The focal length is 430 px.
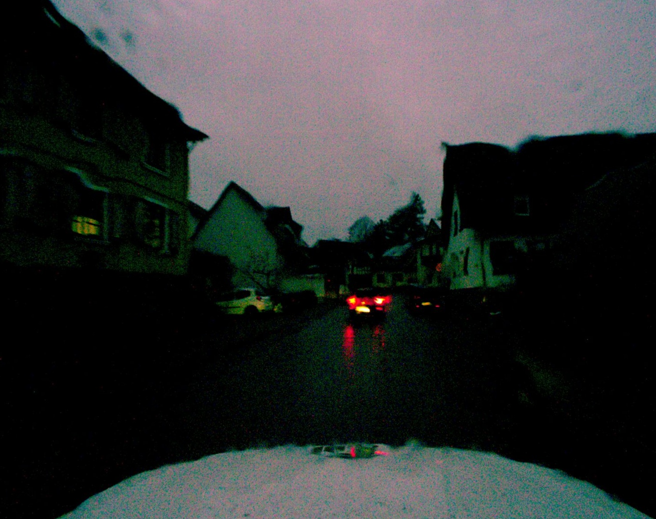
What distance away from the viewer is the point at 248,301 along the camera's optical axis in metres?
21.1

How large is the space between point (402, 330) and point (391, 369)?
7.05m

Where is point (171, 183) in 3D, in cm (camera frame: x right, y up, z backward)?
(-583, 279, -1642)

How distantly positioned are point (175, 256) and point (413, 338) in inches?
371

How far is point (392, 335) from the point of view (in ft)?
42.0

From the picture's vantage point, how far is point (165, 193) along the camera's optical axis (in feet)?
52.3

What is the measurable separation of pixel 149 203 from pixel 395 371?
1116 centimetres

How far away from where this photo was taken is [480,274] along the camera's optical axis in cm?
2284

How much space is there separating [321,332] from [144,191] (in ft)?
24.8

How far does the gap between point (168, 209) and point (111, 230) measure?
3255mm

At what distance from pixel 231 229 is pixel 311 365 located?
91.3 feet

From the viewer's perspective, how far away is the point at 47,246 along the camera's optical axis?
35.9ft

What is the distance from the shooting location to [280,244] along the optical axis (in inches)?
1350

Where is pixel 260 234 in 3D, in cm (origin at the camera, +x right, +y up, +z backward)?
(-535, 189, -3450)

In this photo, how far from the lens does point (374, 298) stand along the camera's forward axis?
18.7 m

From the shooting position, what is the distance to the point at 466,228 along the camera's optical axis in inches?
996

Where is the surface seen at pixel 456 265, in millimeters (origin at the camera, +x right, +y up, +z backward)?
(8719, -414, -29044)

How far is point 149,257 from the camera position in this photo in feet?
49.0
